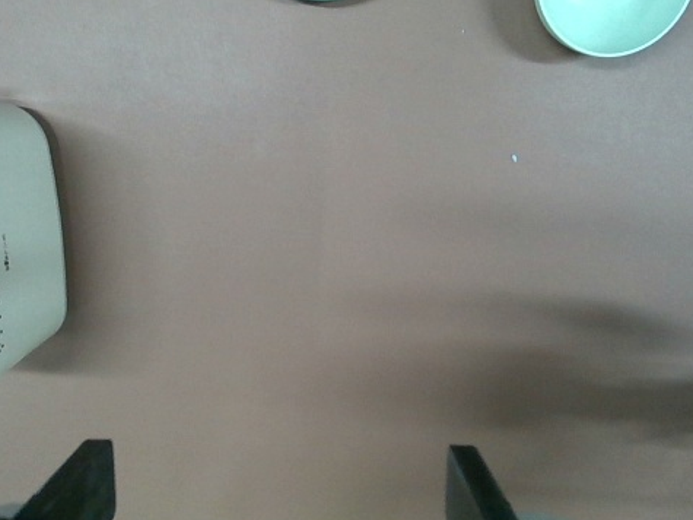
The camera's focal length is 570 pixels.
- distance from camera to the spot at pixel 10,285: 476 millimetres
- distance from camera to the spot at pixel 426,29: 546 millimetres
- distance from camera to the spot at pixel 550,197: 588 millimetres
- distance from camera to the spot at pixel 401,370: 630 millimetres
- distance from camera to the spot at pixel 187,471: 656 millimetres
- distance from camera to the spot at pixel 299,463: 657 millimetres
